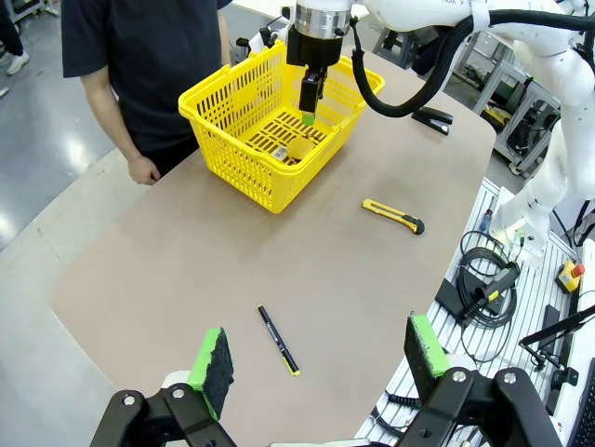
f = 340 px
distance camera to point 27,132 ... 179 cm
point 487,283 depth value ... 82 cm
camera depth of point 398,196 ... 74 cm
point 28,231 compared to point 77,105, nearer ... Point 28,231
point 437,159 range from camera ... 82 cm
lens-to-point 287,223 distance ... 66 cm
